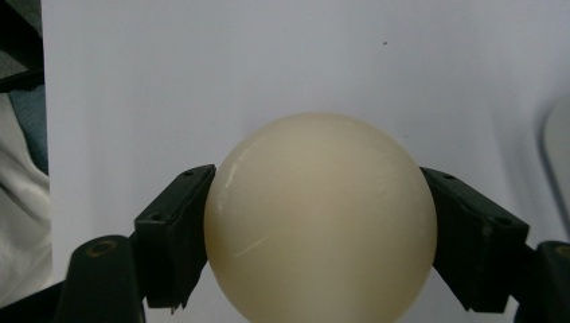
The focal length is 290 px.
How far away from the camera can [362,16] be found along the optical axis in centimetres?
14.0

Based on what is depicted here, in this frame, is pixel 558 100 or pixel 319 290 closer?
pixel 319 290

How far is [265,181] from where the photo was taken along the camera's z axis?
0.074 meters

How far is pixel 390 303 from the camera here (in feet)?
0.238

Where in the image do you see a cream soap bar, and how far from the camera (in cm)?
(320, 218), 7.1 cm

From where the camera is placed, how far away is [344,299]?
0.232 ft

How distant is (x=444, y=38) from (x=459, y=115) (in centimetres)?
3.7

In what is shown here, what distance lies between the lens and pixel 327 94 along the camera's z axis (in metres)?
0.137

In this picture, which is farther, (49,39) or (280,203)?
(49,39)

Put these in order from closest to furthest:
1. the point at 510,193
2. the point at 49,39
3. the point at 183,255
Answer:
the point at 183,255, the point at 510,193, the point at 49,39

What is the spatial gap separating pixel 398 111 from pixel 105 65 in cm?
14.6

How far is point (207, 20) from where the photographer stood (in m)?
0.146

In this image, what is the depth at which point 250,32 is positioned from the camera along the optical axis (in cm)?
14.3

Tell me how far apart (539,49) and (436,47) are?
0.149 ft

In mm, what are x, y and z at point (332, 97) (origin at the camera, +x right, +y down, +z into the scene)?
(23, -30, 136)

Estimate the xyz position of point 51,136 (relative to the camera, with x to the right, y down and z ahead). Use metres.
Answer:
(-0.115, -0.013, 0.144)

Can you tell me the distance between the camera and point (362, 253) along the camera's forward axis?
7.1 cm

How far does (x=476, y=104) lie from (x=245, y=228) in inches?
4.74
